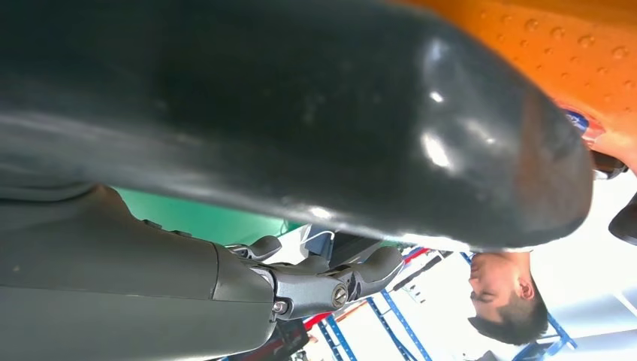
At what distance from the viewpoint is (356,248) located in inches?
45.98

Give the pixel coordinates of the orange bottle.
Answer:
[571,45]

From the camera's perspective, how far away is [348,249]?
116.6 centimetres
